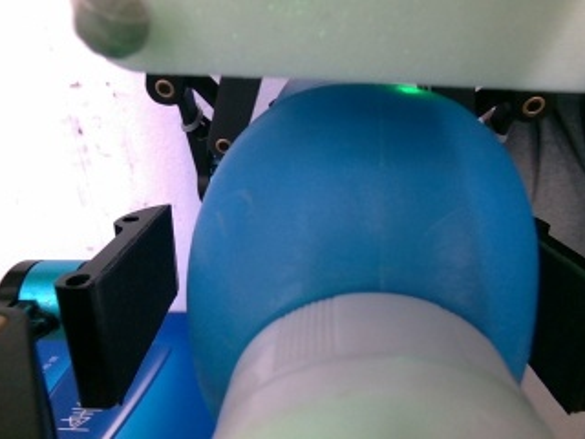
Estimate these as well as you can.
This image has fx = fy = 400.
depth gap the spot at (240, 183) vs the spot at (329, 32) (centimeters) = 2.8
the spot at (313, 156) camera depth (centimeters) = 6.7
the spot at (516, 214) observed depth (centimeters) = 6.8
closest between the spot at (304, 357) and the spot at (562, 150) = spot at (304, 357)
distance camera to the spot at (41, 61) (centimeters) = 27.0
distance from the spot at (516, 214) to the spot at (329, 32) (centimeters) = 4.8
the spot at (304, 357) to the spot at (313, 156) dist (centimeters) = 3.3
